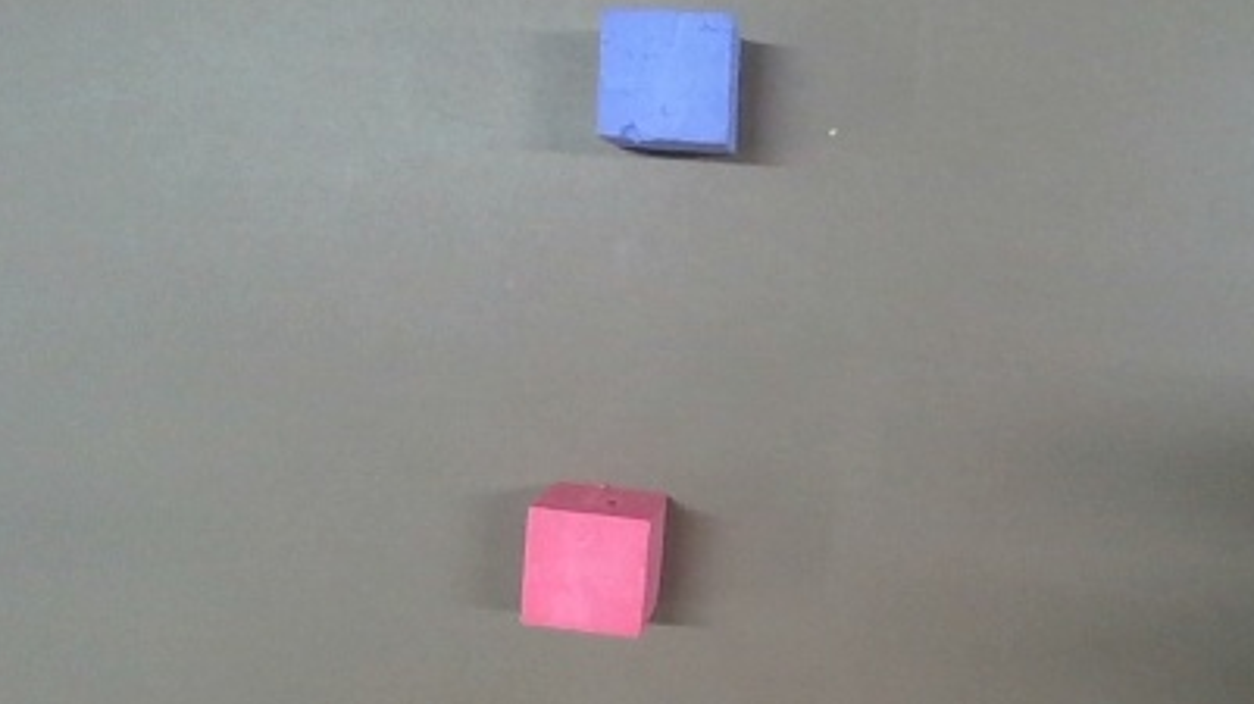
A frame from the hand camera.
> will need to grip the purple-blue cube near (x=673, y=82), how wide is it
approximately 0.068 metres
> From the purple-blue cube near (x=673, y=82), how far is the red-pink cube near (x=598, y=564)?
approximately 0.231 metres
